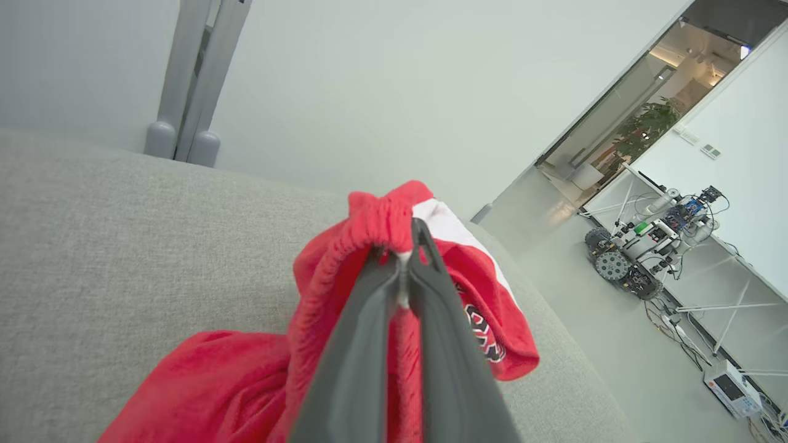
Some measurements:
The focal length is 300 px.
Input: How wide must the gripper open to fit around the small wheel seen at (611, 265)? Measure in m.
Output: About 0.211 meters.
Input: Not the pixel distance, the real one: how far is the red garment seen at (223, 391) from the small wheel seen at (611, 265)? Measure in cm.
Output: About 265.6 centimeters.
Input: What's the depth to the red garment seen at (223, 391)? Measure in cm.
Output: About 15.2 centimeters.
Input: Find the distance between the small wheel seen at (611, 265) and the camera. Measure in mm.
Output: About 2180 millimeters.
